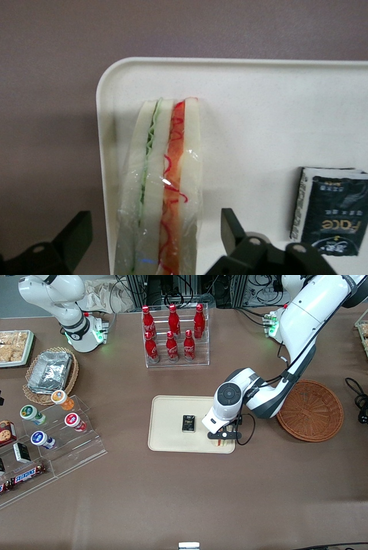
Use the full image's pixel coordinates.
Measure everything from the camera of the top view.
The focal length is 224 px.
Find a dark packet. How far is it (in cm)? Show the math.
Position in the image: (330, 215)
Edges: (324, 253), (339, 169)
Apparent size = sqrt((339 - 324)**2 + (253 - 169)**2) = 85 px
Physical size ~ 7.9 cm
Distance from the camera = focal length * physical size / apparent size = 224 * 7.9 / 85 = 20.8 cm
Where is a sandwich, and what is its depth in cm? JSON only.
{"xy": [161, 189], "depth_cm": 12.8}
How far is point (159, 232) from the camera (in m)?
0.123
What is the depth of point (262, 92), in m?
0.195
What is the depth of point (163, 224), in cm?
12.4
